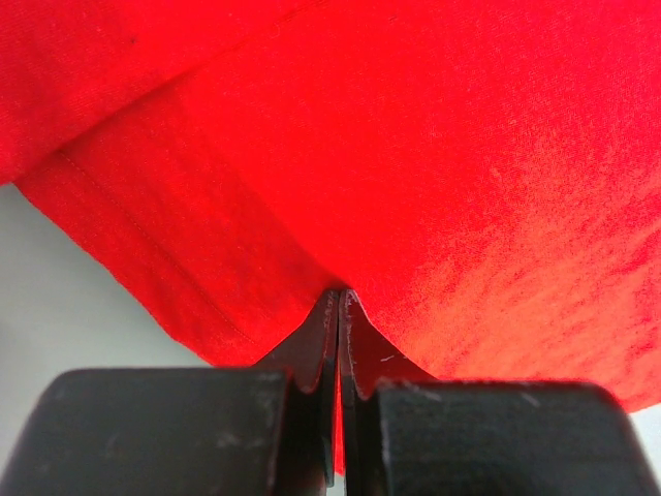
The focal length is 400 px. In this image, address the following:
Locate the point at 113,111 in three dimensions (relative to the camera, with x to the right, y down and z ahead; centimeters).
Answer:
(-5.8, -3.6, 10.4)

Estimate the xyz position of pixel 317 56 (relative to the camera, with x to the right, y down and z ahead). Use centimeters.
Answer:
(-0.5, -4.8, 10.0)

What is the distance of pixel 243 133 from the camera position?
110 millimetres

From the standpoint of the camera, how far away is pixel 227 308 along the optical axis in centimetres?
14.2

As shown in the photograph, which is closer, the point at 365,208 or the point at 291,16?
the point at 291,16

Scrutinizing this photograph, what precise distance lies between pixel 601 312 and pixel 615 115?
3.15 inches

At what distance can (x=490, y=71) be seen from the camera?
0.340 feet

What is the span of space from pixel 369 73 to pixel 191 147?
52 millimetres

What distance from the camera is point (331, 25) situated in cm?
9.6

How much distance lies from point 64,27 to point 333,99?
0.214 ft

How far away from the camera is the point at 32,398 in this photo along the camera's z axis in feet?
0.582

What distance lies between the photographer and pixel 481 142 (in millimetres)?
114

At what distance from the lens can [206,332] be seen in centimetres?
14.7

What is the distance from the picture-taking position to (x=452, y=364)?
0.168 m

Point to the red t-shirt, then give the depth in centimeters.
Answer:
(434,165), 11.8 centimeters

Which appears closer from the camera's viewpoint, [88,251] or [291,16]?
[291,16]

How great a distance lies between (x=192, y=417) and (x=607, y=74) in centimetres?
12.6
